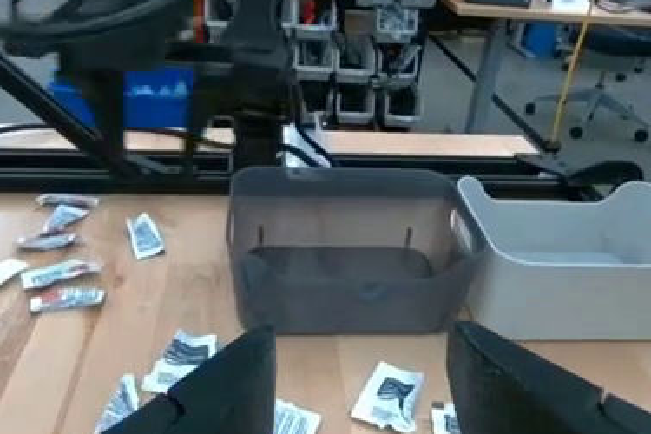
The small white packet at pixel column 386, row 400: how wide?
Maybe 0.037 meters.
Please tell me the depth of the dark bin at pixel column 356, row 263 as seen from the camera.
I'd estimate 0.525 meters.
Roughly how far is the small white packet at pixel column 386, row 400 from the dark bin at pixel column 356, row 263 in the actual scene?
I get 0.164 meters.
